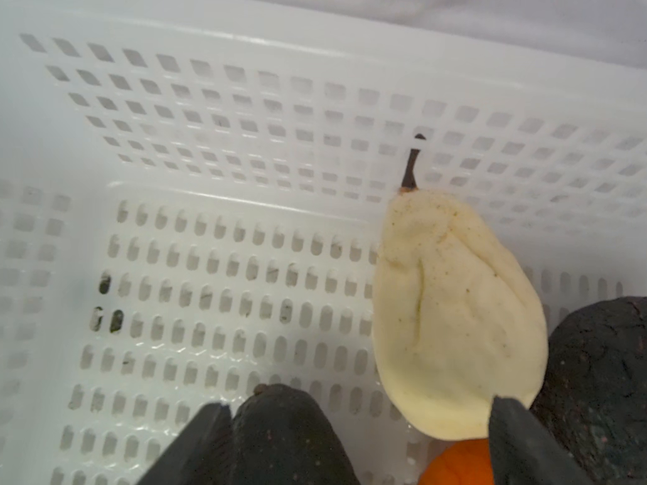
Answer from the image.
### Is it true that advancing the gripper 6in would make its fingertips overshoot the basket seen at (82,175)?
yes

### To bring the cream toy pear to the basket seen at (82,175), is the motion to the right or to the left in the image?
left

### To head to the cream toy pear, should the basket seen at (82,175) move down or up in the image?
down

